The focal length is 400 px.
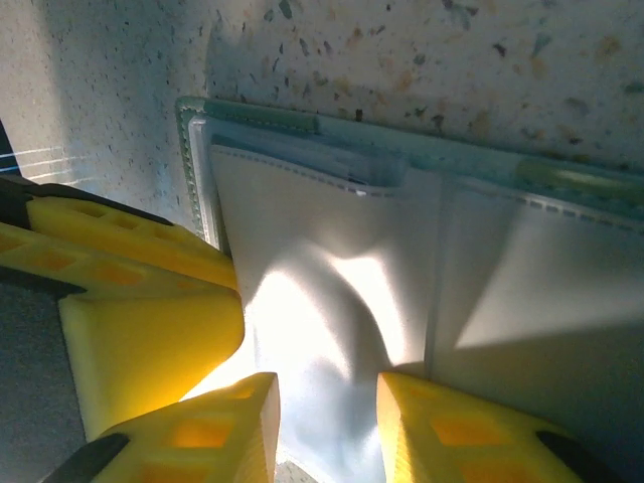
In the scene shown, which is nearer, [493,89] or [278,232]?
[493,89]

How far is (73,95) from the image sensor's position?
0.217 meters

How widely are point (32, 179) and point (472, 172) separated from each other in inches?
20.20

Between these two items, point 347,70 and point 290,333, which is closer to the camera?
point 347,70

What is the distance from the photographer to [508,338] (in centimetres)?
6.6

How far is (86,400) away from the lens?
7.0 centimetres

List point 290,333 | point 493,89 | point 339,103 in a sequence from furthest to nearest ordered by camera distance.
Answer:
point 290,333
point 339,103
point 493,89

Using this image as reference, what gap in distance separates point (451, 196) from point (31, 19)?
0.914 feet

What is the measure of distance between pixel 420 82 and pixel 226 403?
0.068 m

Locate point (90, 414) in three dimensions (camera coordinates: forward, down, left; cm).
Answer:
(7.1, 3.1, 4.3)

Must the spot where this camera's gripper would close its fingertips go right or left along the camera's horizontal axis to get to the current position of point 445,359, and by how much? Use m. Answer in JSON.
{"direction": "right", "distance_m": 0.023}

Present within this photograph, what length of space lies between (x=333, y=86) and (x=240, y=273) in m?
0.058

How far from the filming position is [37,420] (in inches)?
2.77

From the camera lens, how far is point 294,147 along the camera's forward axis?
0.285 ft

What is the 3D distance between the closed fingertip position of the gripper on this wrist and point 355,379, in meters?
0.008

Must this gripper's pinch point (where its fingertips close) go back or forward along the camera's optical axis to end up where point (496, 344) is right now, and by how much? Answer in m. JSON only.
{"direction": "back", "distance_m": 0.025}

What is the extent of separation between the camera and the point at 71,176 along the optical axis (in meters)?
0.288

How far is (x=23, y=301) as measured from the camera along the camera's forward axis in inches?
2.55

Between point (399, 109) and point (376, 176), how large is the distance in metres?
0.013

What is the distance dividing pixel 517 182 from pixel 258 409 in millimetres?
58

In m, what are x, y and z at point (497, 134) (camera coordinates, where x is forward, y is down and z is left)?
(0.061, -0.017, -0.027)

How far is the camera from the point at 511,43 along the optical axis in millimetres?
55

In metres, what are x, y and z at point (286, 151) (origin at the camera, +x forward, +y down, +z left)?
(0.089, -0.021, 0.008)

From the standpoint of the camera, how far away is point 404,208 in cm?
7.1

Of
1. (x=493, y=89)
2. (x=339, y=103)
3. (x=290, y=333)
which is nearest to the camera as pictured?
(x=493, y=89)

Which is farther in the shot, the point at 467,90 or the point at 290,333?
the point at 290,333

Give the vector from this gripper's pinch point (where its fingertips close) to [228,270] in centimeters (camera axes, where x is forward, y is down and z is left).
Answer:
(2.1, -2.7, 2.9)
